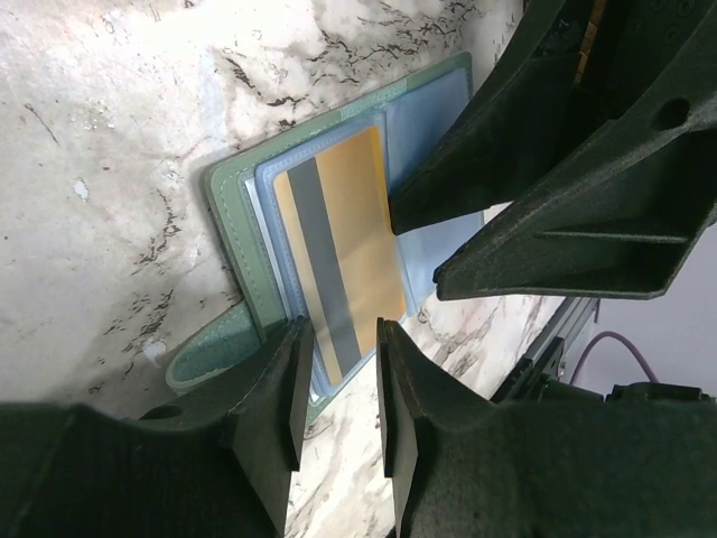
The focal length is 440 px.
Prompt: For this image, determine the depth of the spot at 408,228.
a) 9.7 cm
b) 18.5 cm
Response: b

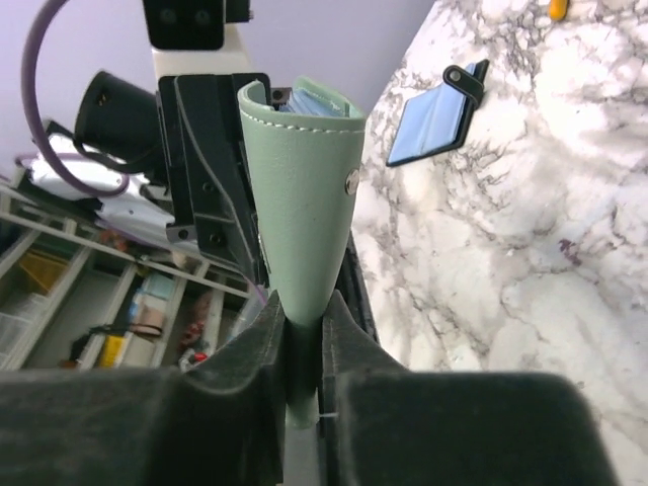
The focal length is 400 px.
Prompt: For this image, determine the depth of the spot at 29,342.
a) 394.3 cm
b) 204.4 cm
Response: b

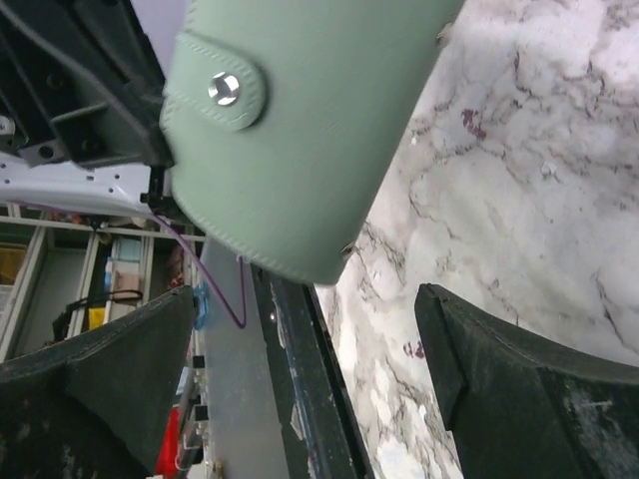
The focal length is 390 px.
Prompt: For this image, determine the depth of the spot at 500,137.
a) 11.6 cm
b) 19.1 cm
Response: b

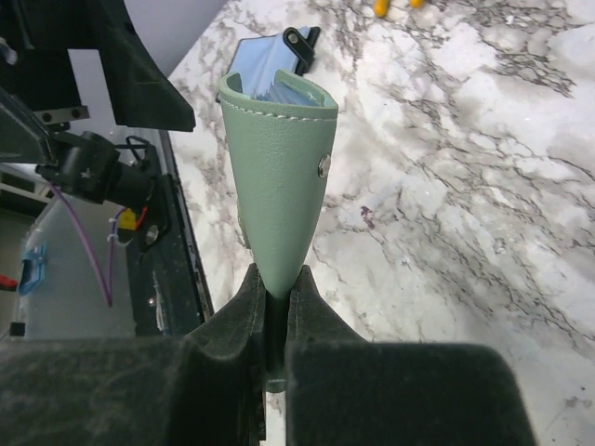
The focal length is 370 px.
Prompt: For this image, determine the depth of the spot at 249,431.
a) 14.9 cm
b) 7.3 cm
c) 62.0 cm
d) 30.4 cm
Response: b

